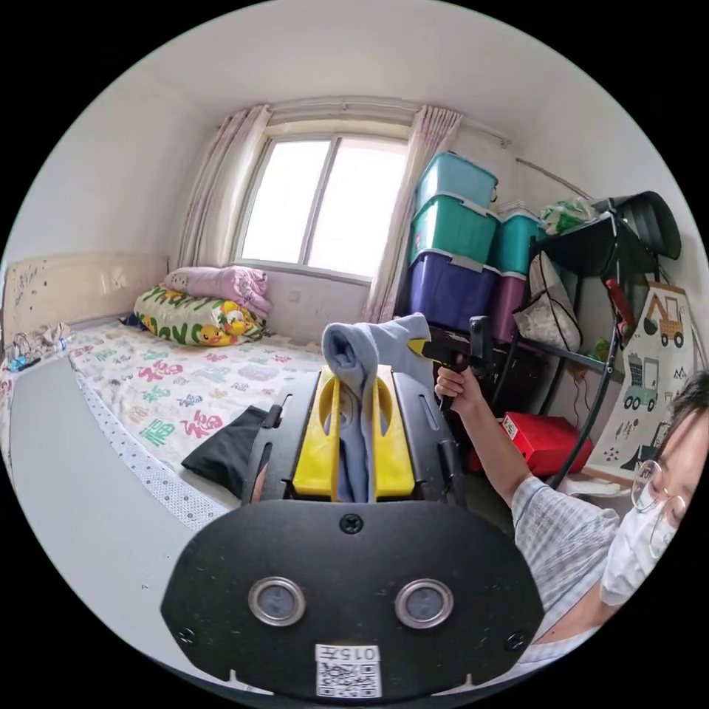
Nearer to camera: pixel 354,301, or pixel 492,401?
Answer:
pixel 492,401
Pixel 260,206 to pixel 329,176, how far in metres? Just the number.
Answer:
0.88
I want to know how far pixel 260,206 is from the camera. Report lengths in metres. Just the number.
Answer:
1.88
